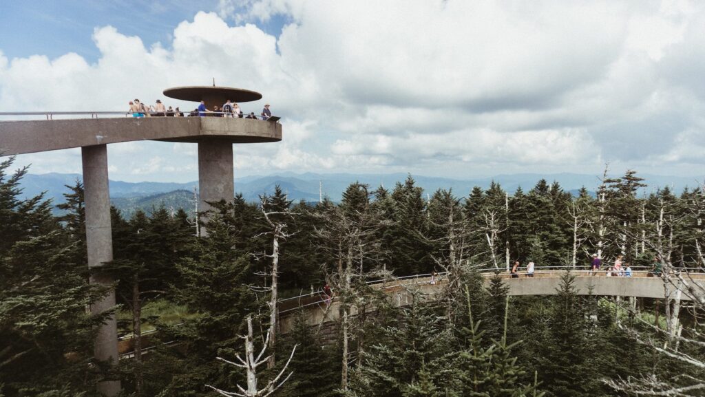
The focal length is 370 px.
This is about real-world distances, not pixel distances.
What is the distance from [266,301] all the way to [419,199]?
31.2m

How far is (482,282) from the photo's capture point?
88.6ft

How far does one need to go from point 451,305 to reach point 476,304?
71.0 inches

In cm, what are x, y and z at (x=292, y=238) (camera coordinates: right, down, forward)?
(-469, 311, 2897)

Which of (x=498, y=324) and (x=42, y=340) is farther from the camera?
(x=498, y=324)

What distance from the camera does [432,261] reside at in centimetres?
3731

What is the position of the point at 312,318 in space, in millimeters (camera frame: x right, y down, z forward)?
(-2613, 7906, 24578)

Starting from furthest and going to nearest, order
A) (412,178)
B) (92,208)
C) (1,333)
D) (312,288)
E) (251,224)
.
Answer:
(412,178)
(312,288)
(251,224)
(92,208)
(1,333)

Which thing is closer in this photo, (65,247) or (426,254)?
(65,247)

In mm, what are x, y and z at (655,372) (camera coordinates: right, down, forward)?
(15256, 8762, 18734)

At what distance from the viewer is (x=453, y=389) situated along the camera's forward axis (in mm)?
12281

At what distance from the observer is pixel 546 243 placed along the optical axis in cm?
4425

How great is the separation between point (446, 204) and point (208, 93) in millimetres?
22119

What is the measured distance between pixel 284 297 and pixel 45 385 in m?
21.6

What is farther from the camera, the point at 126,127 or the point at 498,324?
the point at 498,324

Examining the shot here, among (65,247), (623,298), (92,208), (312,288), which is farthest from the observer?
(623,298)

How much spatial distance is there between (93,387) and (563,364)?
20.3 meters

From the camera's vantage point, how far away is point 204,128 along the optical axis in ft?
71.5

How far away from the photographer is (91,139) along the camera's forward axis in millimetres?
16906

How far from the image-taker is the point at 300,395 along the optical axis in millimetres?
18375

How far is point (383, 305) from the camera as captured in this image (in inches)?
755

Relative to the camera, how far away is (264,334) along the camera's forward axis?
62.1 feet

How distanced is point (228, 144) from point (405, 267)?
22491 mm
